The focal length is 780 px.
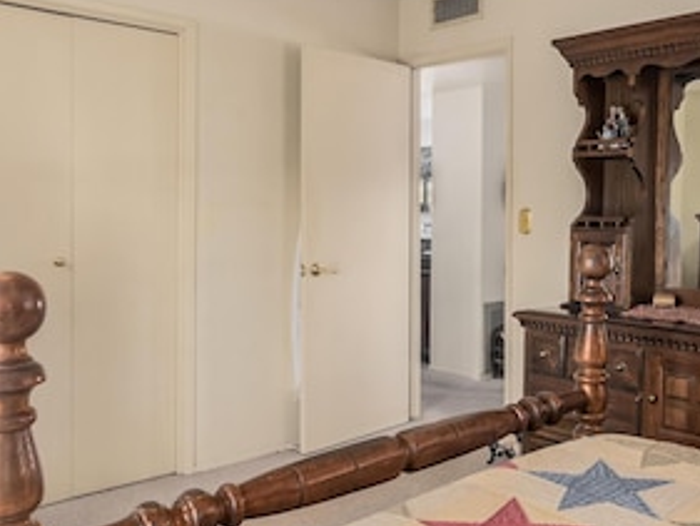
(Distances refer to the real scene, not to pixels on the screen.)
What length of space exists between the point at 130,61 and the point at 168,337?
1290 millimetres

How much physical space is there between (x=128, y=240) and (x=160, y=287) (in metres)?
0.27

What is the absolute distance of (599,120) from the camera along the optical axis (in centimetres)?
329

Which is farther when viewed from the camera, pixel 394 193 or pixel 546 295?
pixel 394 193

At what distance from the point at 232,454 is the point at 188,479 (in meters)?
0.26

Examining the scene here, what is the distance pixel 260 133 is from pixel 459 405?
7.15 ft

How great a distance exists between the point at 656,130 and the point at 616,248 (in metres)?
0.54

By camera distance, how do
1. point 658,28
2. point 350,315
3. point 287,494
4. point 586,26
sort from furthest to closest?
point 350,315 → point 586,26 → point 658,28 → point 287,494

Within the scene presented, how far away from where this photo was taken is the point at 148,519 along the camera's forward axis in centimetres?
130

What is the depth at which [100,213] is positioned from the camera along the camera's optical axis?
3.67 m

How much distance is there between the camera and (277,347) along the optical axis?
13.7 feet

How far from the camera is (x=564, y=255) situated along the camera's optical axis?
11.9 ft

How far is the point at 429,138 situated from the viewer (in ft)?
21.9

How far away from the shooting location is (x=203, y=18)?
12.6 ft

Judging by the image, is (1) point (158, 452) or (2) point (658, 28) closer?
(2) point (658, 28)

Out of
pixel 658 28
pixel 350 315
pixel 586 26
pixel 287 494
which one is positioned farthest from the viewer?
pixel 350 315

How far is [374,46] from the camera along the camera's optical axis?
175 inches

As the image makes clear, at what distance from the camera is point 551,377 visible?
3.22 meters

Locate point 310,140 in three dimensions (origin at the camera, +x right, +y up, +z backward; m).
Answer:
(-0.18, 0.62, -4.00)

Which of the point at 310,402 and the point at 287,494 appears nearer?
the point at 287,494

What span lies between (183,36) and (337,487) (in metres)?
2.84

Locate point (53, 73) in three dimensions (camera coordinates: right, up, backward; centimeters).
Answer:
(-123, 81, -351)

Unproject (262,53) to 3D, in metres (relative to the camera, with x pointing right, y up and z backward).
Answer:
(-0.42, 1.07, -4.02)
